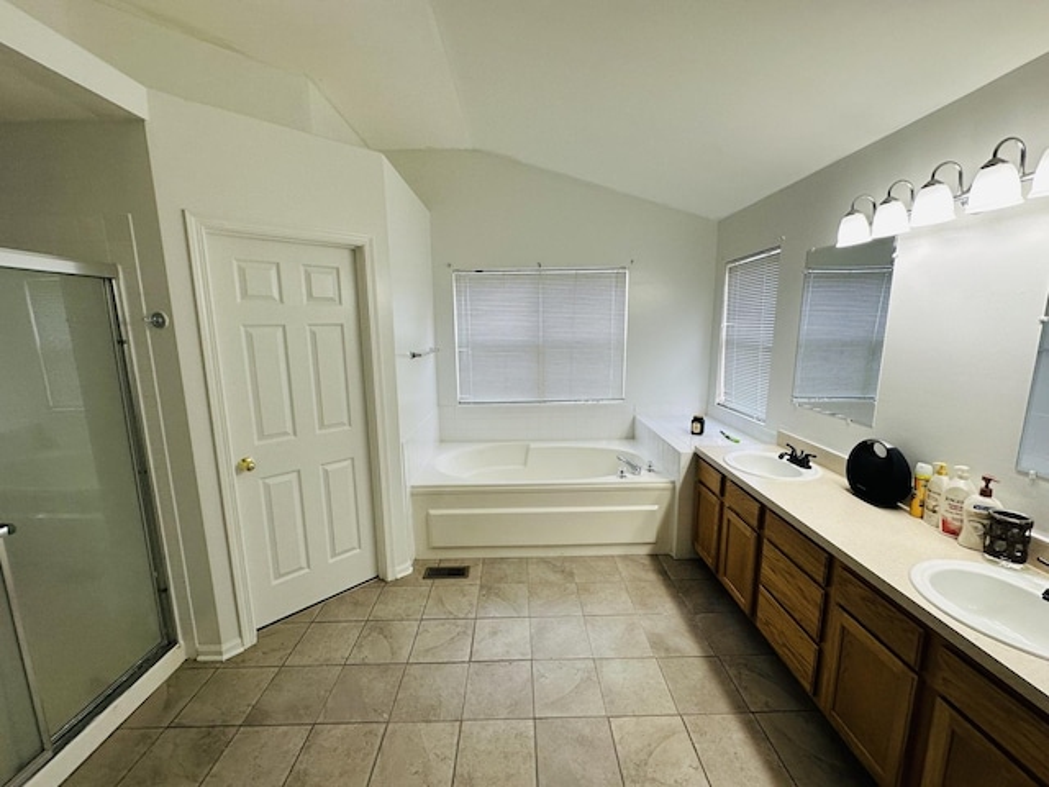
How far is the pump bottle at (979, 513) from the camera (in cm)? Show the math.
Edge pixels: (992, 477), (960, 545)
Real size ≈ 25.2 cm
Size in pixels = √((992 - 960)² + (545 - 477)²) = 75 px
Focal length ≈ 430 px
Depth = focal length × real size / size in pixels = 430 × 25.2 / 75 = 144.5 cm
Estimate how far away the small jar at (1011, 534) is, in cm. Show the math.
Edge pixels: (1012, 511), (1003, 562)
Real size ≈ 15.8 cm
Size in pixels = √((1012 - 1003)² + (562 - 511)²) = 52 px
Depth = focal length × real size / size in pixels = 430 × 15.8 / 52 = 130.7 cm
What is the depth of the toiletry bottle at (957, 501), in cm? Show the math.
Edge pixels: (966, 465), (943, 533)
Real size ≈ 25.2 cm
Size in pixels = √((966 - 943)² + (533 - 465)²) = 72 px
Depth = focal length × real size / size in pixels = 430 × 25.2 / 72 = 150.5 cm
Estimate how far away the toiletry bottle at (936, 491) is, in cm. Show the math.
Edge pixels: (941, 462), (928, 524)
Real size ≈ 23.4 cm
Size in pixels = √((941 - 928)² + (524 - 462)²) = 63 px
Depth = focal length × real size / size in pixels = 430 × 23.4 / 63 = 159.7 cm
